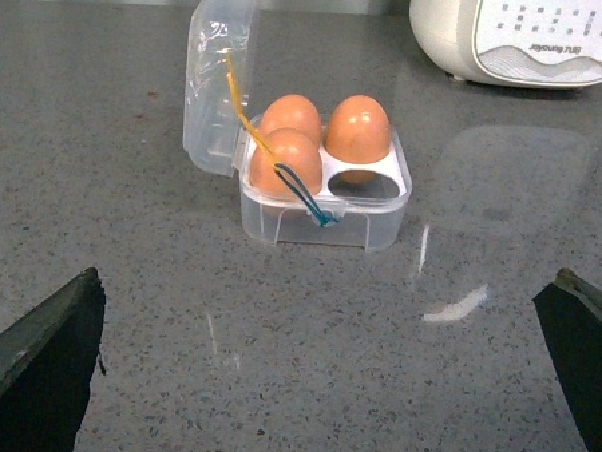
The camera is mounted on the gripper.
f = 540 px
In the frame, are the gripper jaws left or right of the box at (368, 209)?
Left

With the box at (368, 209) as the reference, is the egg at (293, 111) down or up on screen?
Up

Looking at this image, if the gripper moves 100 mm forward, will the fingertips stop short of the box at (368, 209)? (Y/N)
Y

